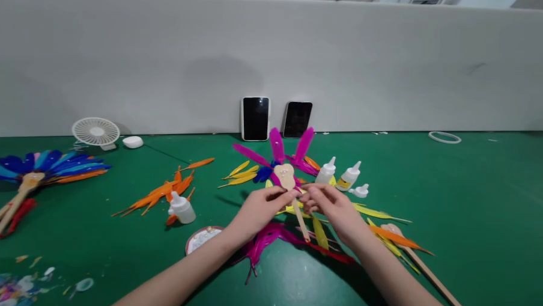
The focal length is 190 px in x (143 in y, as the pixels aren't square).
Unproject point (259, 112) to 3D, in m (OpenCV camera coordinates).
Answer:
(-0.036, -0.154, 0.563)

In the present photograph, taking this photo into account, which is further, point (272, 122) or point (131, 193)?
point (272, 122)

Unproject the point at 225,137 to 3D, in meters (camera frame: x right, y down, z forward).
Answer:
(-0.147, -0.065, 0.617)

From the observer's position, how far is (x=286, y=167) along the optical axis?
11.43 inches

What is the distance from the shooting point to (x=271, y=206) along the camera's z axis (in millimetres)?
259

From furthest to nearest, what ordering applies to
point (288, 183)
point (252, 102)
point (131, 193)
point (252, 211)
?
point (252, 102), point (131, 193), point (288, 183), point (252, 211)

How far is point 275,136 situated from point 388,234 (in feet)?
0.942

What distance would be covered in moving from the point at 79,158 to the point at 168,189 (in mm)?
264

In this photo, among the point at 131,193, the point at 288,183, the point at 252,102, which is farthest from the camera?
the point at 252,102

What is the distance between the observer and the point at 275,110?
57.7 cm

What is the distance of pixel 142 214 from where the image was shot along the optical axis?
33.6cm

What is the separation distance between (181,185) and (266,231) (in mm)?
224

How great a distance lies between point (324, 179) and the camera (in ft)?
1.318

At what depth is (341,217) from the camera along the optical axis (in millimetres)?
260

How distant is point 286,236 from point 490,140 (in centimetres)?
89.1

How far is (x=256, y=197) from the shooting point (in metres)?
0.269

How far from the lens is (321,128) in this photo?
0.680m

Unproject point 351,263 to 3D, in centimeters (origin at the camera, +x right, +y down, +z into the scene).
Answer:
(11.9, 21.8, 28.7)

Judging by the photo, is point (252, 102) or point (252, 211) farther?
point (252, 102)

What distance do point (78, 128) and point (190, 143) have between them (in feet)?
0.857

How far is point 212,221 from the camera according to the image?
33.9cm

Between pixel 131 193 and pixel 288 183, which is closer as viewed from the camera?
pixel 288 183

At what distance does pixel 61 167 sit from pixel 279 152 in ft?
1.618
